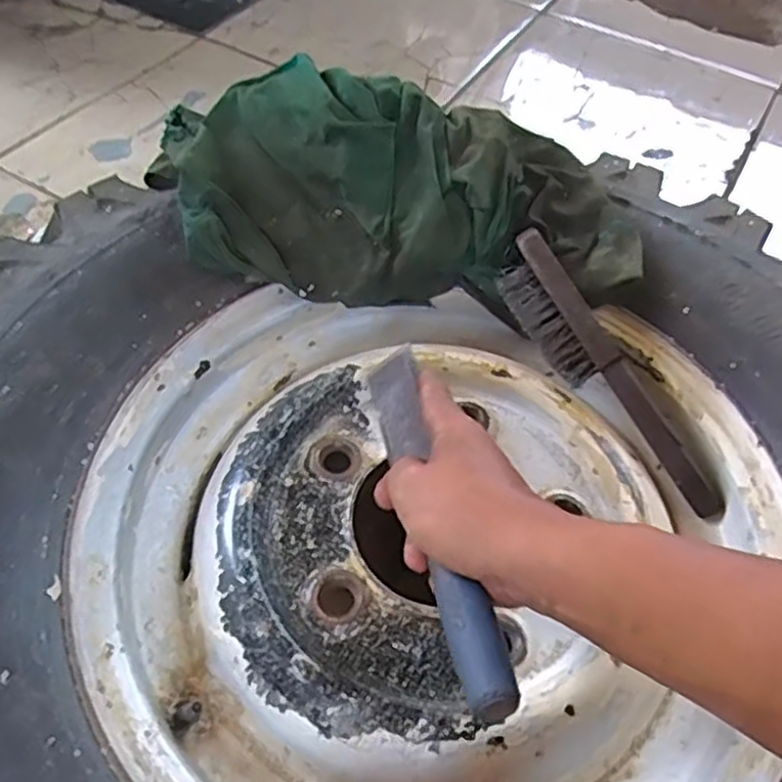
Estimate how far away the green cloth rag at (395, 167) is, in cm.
55.4
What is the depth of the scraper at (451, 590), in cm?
39.4
